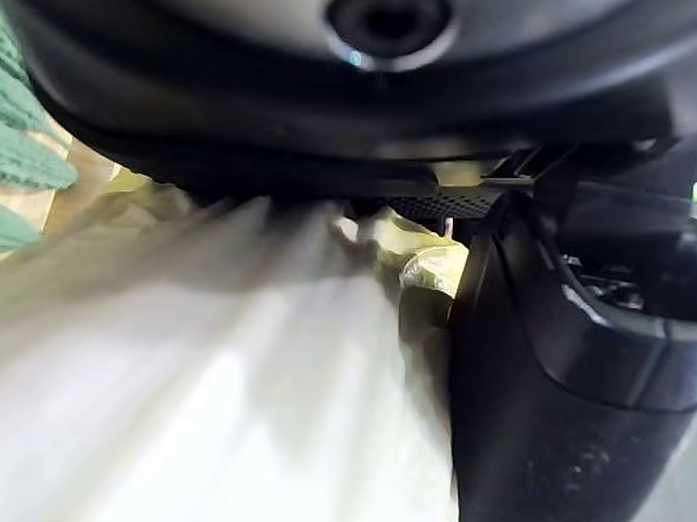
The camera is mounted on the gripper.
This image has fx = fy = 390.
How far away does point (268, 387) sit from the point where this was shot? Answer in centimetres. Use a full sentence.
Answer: Point (268, 387) is at a depth of 5.5 cm.
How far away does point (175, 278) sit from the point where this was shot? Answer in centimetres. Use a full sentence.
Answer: Point (175, 278) is at a depth of 6.6 cm.
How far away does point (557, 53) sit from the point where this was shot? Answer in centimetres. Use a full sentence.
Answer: Point (557, 53) is at a depth of 3.8 cm.
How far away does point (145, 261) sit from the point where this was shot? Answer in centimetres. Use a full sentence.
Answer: Point (145, 261) is at a depth of 7.0 cm.
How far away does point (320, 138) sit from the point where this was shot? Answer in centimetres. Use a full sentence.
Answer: Point (320, 138) is at a depth of 5.1 cm.
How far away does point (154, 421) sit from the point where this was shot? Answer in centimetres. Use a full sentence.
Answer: Point (154, 421) is at a depth of 4.7 cm.
